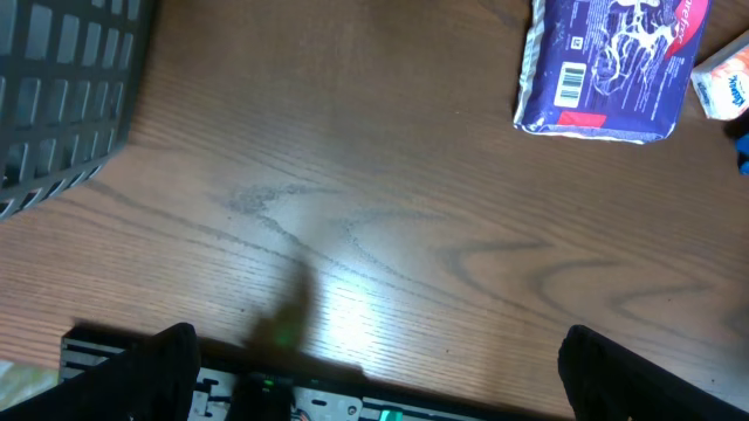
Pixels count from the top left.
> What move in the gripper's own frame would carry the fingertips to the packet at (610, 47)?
0.185 m right, 0.058 m up, 0.255 m forward.
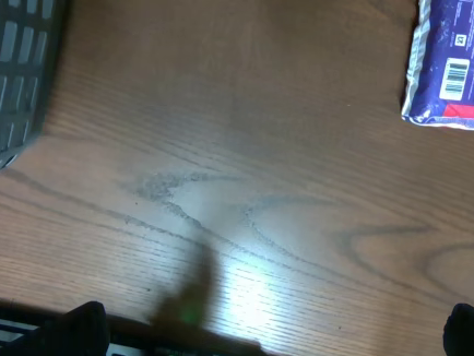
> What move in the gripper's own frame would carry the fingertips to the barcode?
0.153 m right, 0.042 m up, 0.240 m forward.
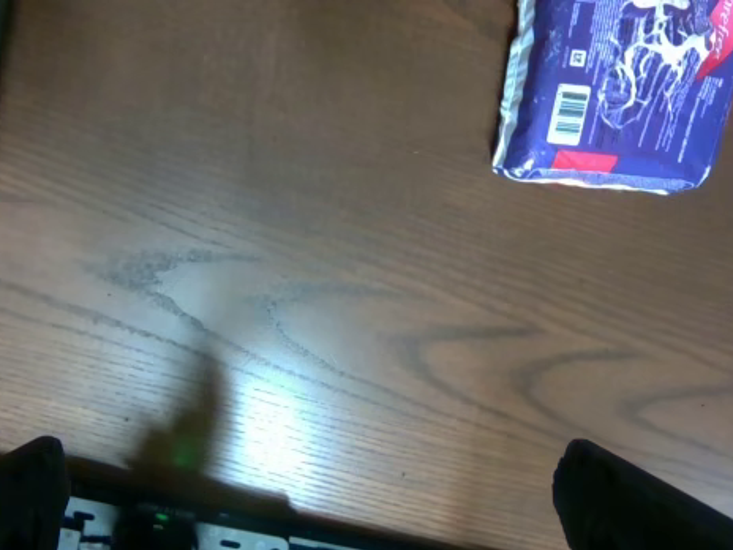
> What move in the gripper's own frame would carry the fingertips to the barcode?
0.153 m right, 0.043 m up, 0.240 m forward.
